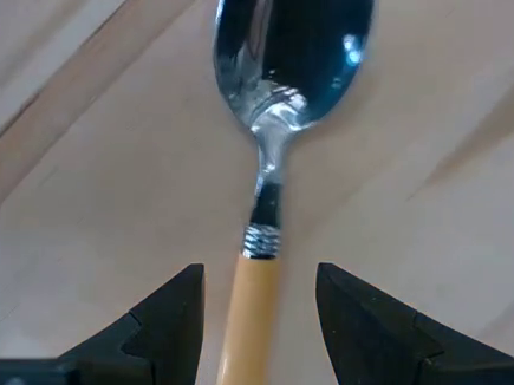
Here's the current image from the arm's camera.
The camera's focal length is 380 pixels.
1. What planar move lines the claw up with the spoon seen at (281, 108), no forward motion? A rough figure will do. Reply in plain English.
I'd say 5 millimetres right and 46 millimetres up.
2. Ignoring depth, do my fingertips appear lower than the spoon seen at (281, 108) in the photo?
Yes.
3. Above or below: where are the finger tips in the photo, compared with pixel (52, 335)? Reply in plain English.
In the photo, the finger tips are above pixel (52, 335).
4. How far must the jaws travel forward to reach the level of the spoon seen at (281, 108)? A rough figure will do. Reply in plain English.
23 millimetres more.
